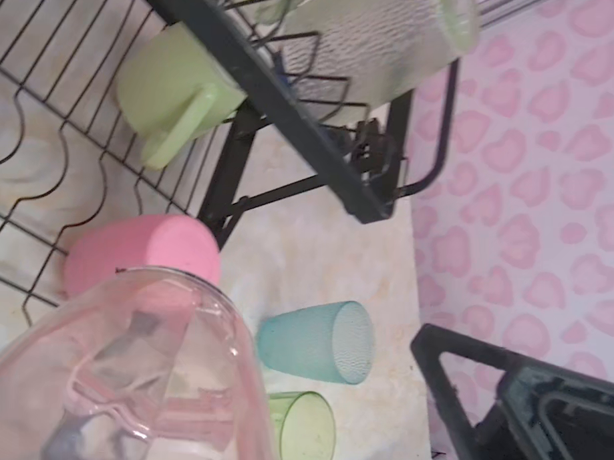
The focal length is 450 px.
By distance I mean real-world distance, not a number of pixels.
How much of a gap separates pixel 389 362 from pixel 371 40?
54.7 cm

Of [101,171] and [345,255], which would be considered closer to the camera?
[101,171]

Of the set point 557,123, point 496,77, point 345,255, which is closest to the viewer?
point 345,255

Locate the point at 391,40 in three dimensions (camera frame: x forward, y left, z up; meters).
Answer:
(0.261, -0.045, 0.096)

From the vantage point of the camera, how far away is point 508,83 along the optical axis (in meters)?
0.83

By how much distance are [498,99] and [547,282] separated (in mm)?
312

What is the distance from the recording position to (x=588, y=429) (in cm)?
16.5

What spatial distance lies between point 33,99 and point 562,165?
756 millimetres

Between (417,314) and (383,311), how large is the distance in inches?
4.64

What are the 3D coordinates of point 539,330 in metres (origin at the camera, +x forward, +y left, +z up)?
(0.762, -0.385, -0.161)

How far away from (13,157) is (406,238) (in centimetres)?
63.6

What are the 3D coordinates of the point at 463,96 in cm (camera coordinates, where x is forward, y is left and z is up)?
(88.3, -28.7, 22.7)

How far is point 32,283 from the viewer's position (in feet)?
1.06

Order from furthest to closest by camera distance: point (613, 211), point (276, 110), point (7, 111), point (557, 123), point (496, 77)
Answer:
point (496, 77) > point (557, 123) > point (613, 211) > point (7, 111) > point (276, 110)

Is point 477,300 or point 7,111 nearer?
point 7,111

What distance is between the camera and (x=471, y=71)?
2.880ft

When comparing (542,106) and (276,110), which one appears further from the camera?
(542,106)

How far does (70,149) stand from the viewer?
14.38 inches

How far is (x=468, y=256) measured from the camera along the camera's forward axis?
2.780ft

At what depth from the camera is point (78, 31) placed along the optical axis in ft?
1.27

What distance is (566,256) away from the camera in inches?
29.55

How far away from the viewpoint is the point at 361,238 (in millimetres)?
708

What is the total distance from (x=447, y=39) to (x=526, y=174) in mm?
619
